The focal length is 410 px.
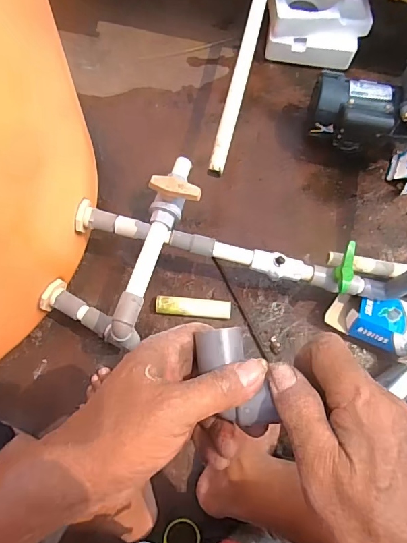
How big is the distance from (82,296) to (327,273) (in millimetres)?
441

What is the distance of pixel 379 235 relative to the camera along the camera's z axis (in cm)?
84.9

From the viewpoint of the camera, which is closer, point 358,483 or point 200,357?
point 358,483

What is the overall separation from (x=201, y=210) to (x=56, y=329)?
364mm

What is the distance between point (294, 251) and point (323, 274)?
0.119 m

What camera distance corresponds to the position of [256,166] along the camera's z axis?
2.894 ft

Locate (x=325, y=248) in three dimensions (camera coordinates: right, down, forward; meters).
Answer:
(0.240, -0.045, 0.823)

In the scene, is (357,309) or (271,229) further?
(271,229)

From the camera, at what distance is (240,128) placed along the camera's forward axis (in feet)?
2.988

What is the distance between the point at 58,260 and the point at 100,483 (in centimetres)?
50.4

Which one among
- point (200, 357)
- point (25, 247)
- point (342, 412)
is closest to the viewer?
point (342, 412)

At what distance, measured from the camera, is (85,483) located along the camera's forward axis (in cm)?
22.1

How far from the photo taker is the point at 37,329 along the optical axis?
0.737 meters

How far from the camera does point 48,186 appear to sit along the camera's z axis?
54.4 centimetres

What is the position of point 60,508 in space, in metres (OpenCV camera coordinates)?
(-0.078, 0.129, 0.223)

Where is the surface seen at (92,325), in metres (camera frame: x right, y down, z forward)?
(-0.180, 0.087, 0.665)

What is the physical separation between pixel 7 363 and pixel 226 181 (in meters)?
0.545

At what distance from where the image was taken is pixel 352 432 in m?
0.233

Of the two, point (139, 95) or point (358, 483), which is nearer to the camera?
point (358, 483)

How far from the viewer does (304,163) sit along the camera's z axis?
0.892m

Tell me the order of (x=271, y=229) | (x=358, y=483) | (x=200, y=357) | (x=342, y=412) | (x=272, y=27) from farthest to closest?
1. (x=272, y=27)
2. (x=271, y=229)
3. (x=200, y=357)
4. (x=342, y=412)
5. (x=358, y=483)

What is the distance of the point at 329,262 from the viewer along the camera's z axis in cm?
71.4

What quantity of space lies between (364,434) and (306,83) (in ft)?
3.013
